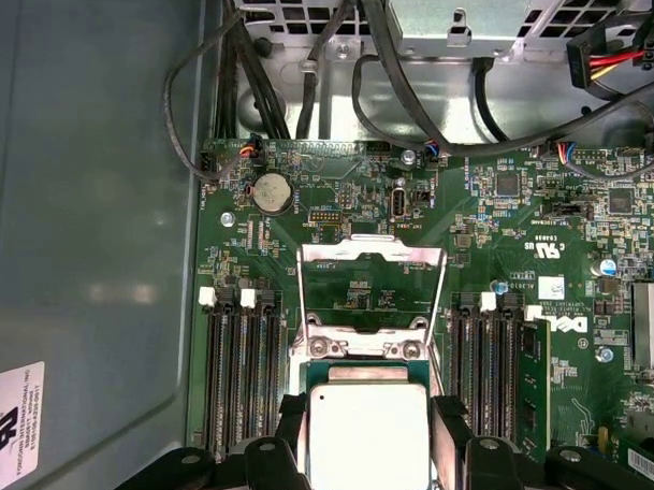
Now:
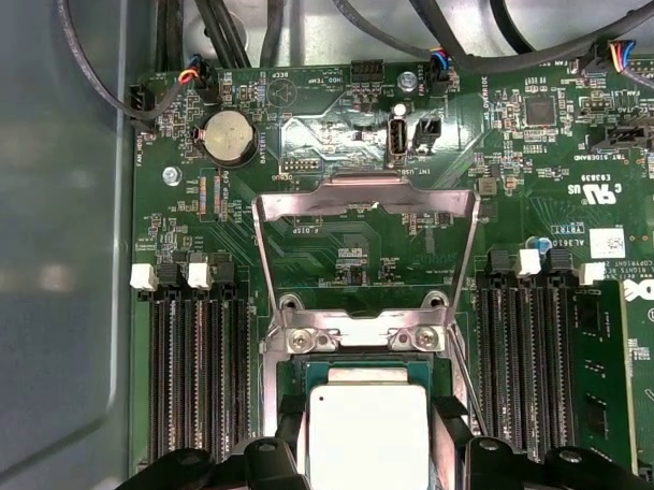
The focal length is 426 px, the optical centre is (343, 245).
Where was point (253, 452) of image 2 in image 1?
on the gripper
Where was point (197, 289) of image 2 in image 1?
[246, 308]
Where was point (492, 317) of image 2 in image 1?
[461, 339]
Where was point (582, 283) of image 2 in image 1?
[526, 318]
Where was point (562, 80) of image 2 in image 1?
[525, 161]
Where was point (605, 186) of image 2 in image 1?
[552, 244]
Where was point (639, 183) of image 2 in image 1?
[578, 244]
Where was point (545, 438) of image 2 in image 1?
[494, 430]
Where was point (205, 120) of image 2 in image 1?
[255, 180]
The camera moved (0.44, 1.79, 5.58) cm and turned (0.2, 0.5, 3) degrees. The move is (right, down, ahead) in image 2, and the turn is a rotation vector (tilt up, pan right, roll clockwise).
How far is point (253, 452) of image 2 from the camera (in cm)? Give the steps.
Match in image 1: it moves with the camera, so can't triangulate
Depth ≈ 10.2 cm
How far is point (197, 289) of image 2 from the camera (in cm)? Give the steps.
Match in image 1: (246, 308)
Lens distortion: small
With the camera's turn undone = (246, 308) rotated by (-0.2, -0.5, -3) degrees = (246, 315)
Parallax in x = 246 − 197 = 49 px
Pixels from centre = 246 − 343 = -97 px
Depth = (focal length × move right − pixels from centre × move ahead) ÷ parallax = (426 × 0.44 − (-97) × 5.58) ÷ 49 = (187.44 − (-541.26)) ÷ 49 = 728.7 ÷ 49 = 14.9 cm
